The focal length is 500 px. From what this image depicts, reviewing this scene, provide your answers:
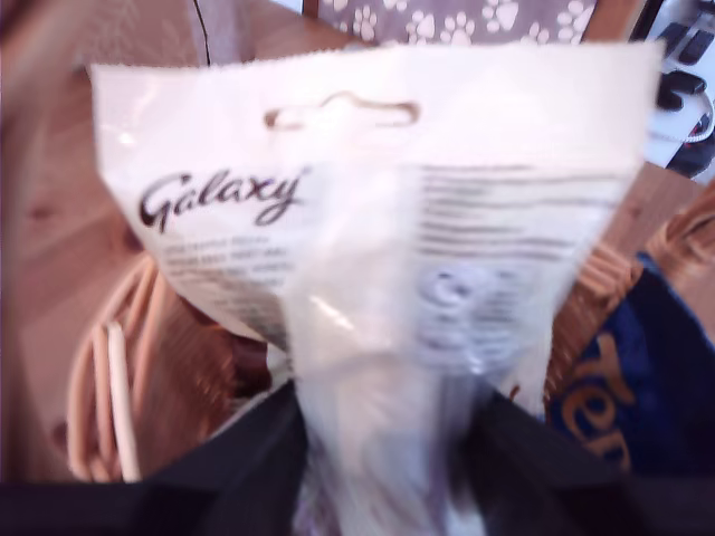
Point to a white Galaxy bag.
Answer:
(380, 235)

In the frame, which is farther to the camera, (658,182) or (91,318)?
(658,182)

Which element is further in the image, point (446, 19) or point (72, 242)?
point (446, 19)

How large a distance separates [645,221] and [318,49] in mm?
336

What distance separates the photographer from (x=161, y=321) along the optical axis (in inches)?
5.70

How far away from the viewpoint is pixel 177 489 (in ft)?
0.215

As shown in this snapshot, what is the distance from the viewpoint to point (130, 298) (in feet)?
0.480

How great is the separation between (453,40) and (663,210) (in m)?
0.239

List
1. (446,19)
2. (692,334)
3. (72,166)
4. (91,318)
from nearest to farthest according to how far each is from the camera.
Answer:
(692,334), (91,318), (72,166), (446,19)

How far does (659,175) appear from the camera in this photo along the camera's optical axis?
1.278 feet

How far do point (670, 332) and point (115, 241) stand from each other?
0.304 m

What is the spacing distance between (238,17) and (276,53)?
59mm

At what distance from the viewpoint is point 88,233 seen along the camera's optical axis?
324mm

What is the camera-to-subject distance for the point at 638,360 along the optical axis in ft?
0.485

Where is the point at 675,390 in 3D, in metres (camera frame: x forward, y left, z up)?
(0.132, -0.081, -0.030)

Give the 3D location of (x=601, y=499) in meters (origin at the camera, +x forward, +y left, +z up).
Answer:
(0.063, -0.029, -0.028)

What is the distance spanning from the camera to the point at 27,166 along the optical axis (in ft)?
1.194

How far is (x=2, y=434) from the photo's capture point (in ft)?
0.784
